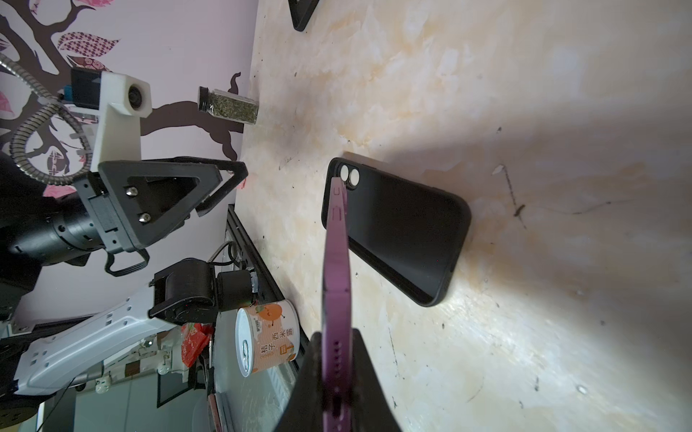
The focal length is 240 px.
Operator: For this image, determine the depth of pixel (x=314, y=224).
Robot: 29.9 cm.
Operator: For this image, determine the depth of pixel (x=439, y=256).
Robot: 15.9 cm.
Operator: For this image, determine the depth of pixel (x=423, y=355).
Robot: 16.9 cm.
